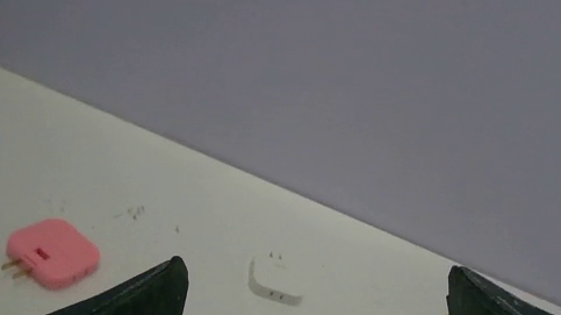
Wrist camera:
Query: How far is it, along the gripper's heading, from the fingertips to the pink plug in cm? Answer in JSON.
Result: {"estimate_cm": 14.8}
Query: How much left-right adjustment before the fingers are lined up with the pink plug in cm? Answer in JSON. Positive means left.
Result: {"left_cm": 24.8}
